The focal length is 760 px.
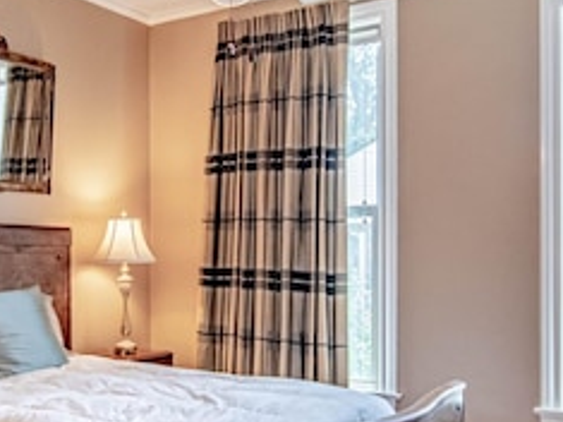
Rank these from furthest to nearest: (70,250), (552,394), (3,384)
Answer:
(70,250), (552,394), (3,384)

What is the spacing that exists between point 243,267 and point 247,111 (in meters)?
0.90

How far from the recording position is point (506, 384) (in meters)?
3.70

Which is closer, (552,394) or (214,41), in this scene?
(552,394)

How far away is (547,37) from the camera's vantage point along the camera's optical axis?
3.74 metres

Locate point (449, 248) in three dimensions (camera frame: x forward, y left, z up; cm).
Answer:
(390, -83, -20)

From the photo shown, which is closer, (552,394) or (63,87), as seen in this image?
(552,394)

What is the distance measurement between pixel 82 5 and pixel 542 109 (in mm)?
2616

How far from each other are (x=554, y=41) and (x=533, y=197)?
73 centimetres

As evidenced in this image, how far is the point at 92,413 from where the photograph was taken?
2.41 m

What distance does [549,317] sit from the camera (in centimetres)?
362

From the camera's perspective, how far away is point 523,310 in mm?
3683

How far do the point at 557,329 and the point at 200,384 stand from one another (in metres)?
1.74

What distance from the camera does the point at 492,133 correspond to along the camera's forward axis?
3.84 metres

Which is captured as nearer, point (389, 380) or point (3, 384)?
point (3, 384)

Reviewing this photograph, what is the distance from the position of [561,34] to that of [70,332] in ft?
9.66

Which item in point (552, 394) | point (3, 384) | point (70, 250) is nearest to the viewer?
point (3, 384)

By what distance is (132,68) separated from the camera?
4.86 m

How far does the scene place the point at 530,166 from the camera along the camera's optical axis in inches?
147

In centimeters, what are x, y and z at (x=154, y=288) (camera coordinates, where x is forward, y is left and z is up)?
(485, 83, -51)

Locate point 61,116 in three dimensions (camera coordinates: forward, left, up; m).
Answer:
(4.33, 1.27, 0.53)

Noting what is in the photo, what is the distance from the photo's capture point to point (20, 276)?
3.90 metres

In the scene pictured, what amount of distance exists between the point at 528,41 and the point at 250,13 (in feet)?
5.31
